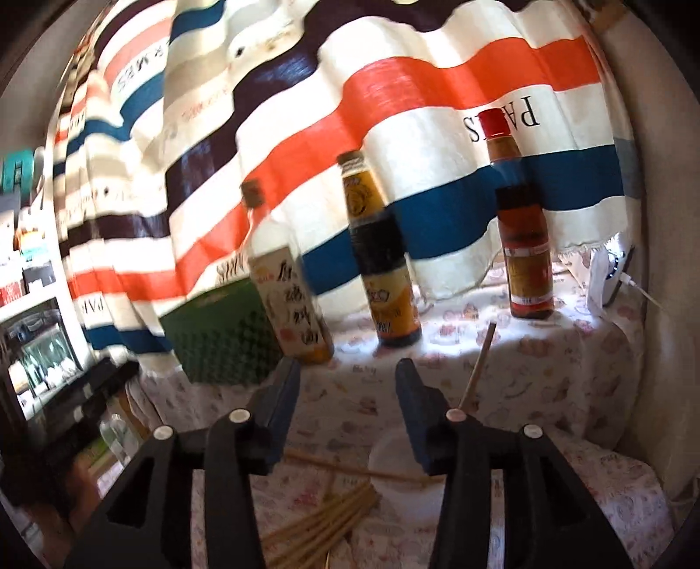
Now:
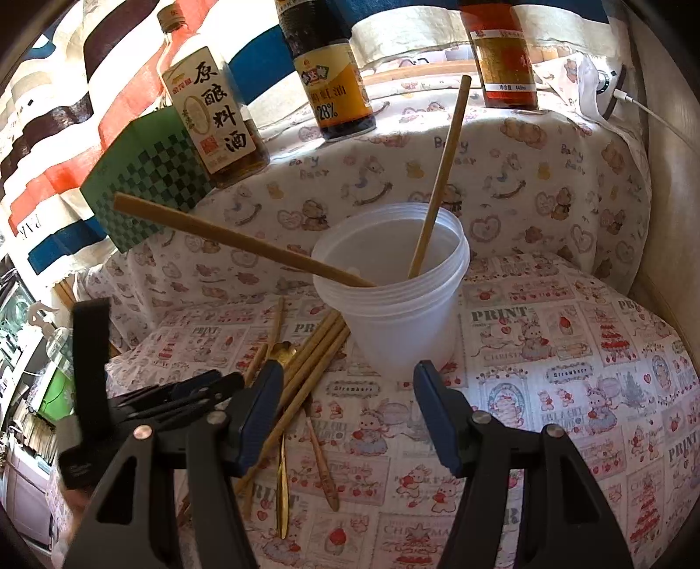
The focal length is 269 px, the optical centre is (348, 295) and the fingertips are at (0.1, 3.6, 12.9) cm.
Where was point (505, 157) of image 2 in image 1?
[518, 368]
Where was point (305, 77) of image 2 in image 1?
[369, 295]
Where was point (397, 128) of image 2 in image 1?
[437, 347]
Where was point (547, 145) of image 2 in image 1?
[553, 352]
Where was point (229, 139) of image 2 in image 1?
[304, 334]
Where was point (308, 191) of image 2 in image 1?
[366, 391]
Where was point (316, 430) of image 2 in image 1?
[354, 553]
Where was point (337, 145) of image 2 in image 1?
[390, 357]
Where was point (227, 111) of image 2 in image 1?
[304, 311]
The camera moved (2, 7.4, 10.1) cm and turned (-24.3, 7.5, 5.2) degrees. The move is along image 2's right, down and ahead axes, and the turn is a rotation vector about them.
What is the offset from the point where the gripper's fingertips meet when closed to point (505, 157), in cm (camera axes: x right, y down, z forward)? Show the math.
Match in image 1: (518, 368)
Lens distortion: too large to triangulate
Estimated depth ~ 18.5 cm
Right of the camera ~ 14.0 cm
Down from the camera ~ -12.3 cm
From the fingertips = (right, down, depth) - fingertips = (14.0, -12.3, 18.5) - (0.1, 3.6, 12.9) = (13.9, -15.9, 5.6) cm
Between the fingers? no
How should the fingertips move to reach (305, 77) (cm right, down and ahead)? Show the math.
Match in image 1: (369, 295)
Lens distortion: too large to triangulate
Estimated depth ~ 18.9 cm
Right of the camera ~ -4.1 cm
Down from the camera ~ -20.7 cm
From the fingertips = (right, down, depth) - fingertips = (-4.1, -20.7, 18.9) - (0.1, 3.6, 12.9) = (-4.2, -24.3, 6.0) cm
Between the fingers? no
